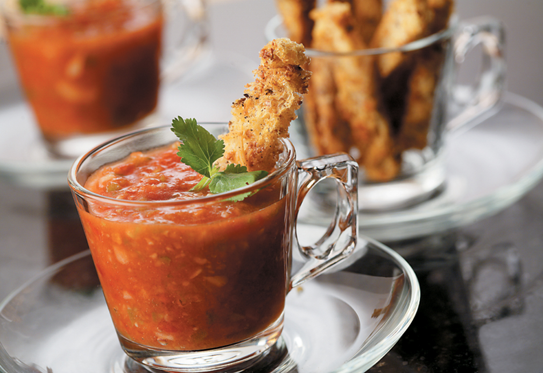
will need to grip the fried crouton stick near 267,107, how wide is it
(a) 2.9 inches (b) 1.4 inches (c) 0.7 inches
c

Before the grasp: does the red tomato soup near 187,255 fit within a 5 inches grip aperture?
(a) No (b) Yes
b

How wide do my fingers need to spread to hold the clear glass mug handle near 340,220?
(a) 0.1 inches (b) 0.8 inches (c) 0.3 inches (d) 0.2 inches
b

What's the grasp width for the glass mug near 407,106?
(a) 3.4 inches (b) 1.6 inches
a

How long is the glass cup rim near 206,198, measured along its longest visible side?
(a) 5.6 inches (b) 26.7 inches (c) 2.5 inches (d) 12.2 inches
c

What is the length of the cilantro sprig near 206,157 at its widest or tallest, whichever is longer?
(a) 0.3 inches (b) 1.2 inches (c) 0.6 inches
b

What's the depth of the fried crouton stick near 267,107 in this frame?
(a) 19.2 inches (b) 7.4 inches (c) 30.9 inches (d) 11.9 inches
d

